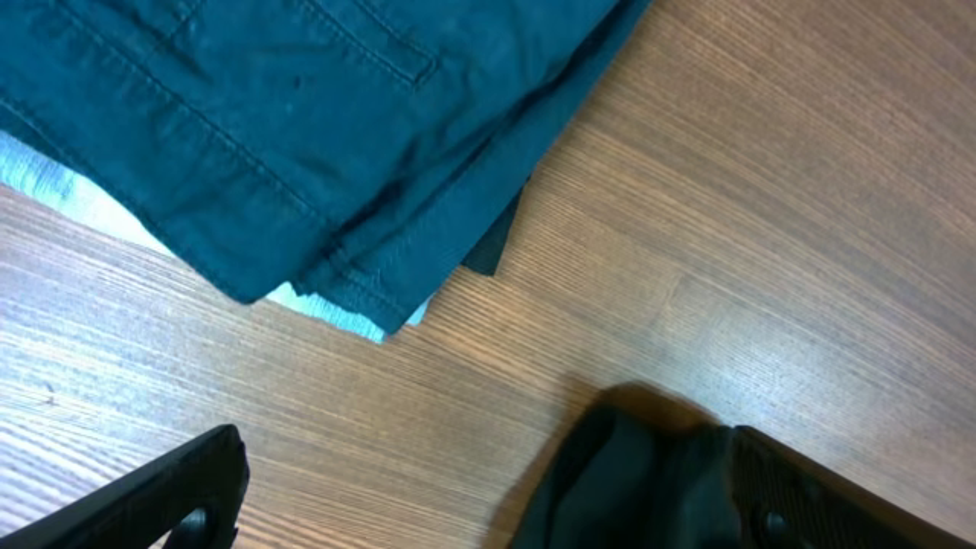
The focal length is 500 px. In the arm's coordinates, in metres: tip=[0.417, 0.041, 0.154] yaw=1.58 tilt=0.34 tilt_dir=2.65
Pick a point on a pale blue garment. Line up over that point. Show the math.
Pale blue garment: at (58, 188)
Where the gripper would land: (435, 289)
Offset right in the image ≈ -0.158 m
Offset up in the image ≈ 0.050 m
Image right, in the arm's axes = (cos(yaw), sin(yaw)) = (cos(1.58), sin(1.58)) = (-0.009, 1.000)
Image up, in the arm's axes = (-sin(yaw), cos(yaw)) = (-1.000, -0.009)
Move = offset right × image right + offset up × image up = -0.158 × (-0.009, 1.000) + 0.050 × (-1.000, -0.009) = (-0.049, -0.158) m
Goal = tip + move = (0.417, 0.041) + (-0.049, -0.158) = (0.368, -0.117) m
Distance to move = √((-0.049)² + (-0.158)²) = 0.165 m
Lined up before moving (within 0.02 m)? 0.165 ≥ 0.02, so no
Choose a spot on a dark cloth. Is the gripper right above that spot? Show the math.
Dark cloth: at (316, 134)
Where the gripper would land: (435, 289)
Offset right in the image ≈ -0.043 m
Offset up in the image ≈ 0.067 m
Image right, in the arm's axes = (cos(yaw), sin(yaw)) = (cos(1.58), sin(1.58)) = (-0.009, 1.000)
Image up, in the arm's axes = (-sin(yaw), cos(yaw)) = (-1.000, -0.009)
Move = offset right × image right + offset up × image up = -0.043 × (-0.009, 1.000) + 0.067 × (-1.000, -0.009) = (-0.067, -0.044) m
Goal = tip + move = (0.417, 0.041) + (-0.067, -0.044) = (0.350, -0.003) m
Distance to move = √((-0.067)² + (-0.044)²) = 0.080 m
Lined up (within 0.02 m)? 0.080 ≥ 0.02, so no
